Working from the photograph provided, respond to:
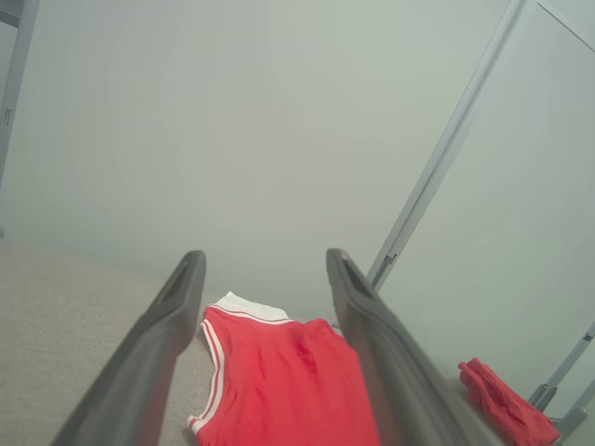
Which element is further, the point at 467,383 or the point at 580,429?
the point at 580,429

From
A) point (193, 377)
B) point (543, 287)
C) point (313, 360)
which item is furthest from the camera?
point (543, 287)

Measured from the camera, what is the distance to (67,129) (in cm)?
60.8

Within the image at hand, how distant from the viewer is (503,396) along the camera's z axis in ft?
1.59

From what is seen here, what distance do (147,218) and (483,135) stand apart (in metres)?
0.90

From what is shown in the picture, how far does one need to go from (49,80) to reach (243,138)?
0.41m

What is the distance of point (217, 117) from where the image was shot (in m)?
0.68

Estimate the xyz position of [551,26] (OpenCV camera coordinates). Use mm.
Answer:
(649, -502, 816)

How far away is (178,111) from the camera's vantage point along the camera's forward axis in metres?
0.66

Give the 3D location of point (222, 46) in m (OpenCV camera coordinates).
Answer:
(-0.158, -0.373, 0.643)

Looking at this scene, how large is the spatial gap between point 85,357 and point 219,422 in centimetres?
14.4

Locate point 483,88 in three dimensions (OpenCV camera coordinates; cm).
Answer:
(47.3, -34.3, 82.2)

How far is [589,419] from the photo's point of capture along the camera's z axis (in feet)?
3.56

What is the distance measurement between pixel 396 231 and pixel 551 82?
22.53 inches

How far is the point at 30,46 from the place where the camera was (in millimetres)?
551

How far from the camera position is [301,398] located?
1.110 feet

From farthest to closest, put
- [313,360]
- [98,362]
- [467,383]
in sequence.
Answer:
[467,383]
[313,360]
[98,362]

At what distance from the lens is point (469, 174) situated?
88.9 centimetres

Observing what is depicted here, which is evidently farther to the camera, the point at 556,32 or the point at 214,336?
the point at 556,32

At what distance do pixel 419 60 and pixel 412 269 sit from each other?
1.834 ft

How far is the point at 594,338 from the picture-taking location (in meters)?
1.21

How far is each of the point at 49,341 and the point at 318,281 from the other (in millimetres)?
674
